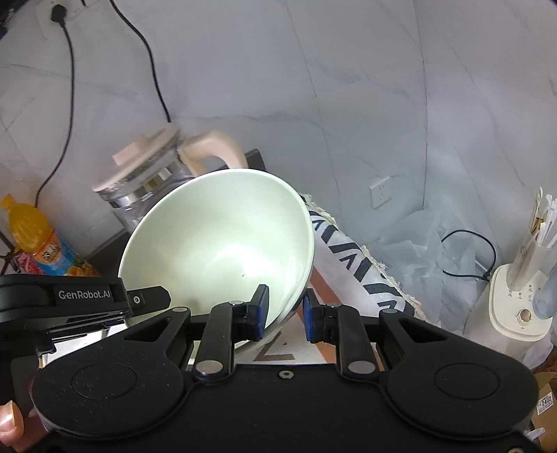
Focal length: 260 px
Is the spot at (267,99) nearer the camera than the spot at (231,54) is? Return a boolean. False
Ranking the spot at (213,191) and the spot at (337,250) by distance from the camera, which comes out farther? The spot at (337,250), I'd say.
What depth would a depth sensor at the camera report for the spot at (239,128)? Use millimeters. I'd say 475 millimeters.
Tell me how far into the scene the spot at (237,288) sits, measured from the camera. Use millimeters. It's about 196 millimeters away.
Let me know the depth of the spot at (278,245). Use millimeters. I'd estimate 186 millimeters.
